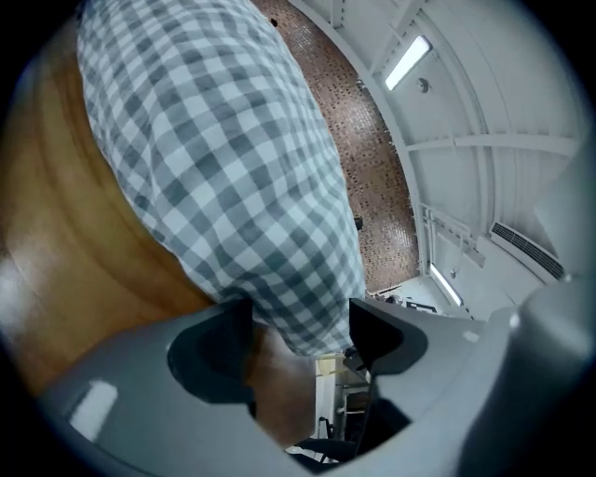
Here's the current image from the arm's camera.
the point at (382, 212) depth (from camera): 9.9 feet
the point at (404, 133) z distance from camera: 7.2 feet
the point at (368, 245) depth: 11.3 feet
the point at (386, 262) range from camera: 12.1 feet
